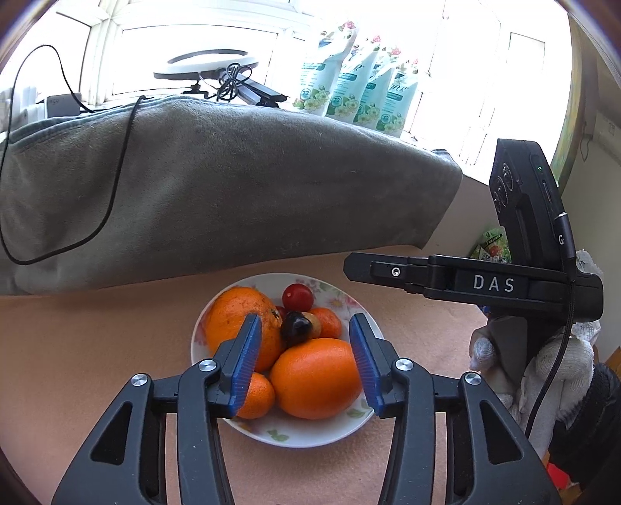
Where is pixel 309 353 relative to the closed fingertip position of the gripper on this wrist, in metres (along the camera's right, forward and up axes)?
(0.002, 0.031, -0.033)

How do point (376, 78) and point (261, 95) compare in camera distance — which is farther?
point (376, 78)

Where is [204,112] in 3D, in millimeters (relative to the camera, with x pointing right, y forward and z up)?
(-86, 161, 122)

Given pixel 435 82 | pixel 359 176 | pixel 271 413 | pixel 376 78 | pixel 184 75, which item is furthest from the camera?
pixel 435 82

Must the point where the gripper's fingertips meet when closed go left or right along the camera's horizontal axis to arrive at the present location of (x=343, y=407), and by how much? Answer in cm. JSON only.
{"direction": "right", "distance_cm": 2.8}

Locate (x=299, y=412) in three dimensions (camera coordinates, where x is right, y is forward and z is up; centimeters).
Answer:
(-0.5, 14.5, -11.0)

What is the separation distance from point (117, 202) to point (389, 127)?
1.675 ft

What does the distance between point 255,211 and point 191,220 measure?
2.49 inches

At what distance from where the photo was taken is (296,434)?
14.2 centimetres

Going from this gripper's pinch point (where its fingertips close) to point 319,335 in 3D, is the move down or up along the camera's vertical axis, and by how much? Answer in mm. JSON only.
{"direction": "down", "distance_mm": 32}

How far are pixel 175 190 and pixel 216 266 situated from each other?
0.336 ft

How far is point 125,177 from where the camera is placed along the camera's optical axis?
15.1cm

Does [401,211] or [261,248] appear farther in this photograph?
[401,211]

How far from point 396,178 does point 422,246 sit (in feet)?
0.709

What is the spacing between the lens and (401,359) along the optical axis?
3.08 inches

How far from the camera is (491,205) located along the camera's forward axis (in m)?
0.514

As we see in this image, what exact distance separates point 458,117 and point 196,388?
1.968 metres

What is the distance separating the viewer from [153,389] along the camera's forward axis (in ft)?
0.198

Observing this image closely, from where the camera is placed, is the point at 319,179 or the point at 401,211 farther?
the point at 401,211

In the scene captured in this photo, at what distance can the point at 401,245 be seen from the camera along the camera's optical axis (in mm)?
418

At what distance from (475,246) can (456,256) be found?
11.0cm

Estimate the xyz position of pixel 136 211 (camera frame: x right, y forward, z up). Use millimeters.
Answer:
(-149, 168, 41)

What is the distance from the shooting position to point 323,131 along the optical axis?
0.216m

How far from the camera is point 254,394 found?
0.445ft

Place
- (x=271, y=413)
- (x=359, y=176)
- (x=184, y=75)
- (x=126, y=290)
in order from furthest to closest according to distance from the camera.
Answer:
(x=184, y=75), (x=359, y=176), (x=126, y=290), (x=271, y=413)

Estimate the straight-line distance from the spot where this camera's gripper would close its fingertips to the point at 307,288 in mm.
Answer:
110

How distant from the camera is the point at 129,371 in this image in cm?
15.4
